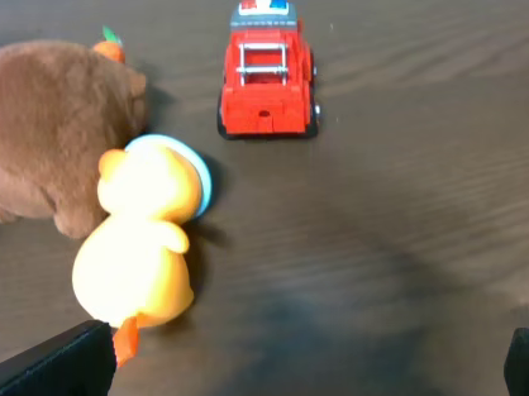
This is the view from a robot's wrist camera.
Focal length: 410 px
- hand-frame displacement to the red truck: left: 0.9 in / up: 1.0 in / forward: 6.8 in
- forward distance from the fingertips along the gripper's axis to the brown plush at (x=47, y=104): 5.2 in
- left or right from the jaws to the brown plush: left
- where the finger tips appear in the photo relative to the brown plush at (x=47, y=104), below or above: below
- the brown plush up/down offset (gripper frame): up: 1.4 in
